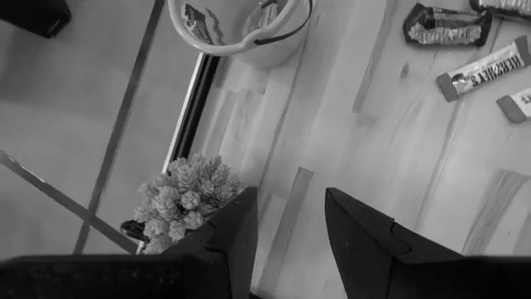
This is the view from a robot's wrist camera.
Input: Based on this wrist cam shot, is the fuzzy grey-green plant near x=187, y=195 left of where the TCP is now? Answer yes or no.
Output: Yes
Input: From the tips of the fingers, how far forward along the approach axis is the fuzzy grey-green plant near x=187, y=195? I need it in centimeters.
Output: Roughly 16 cm.
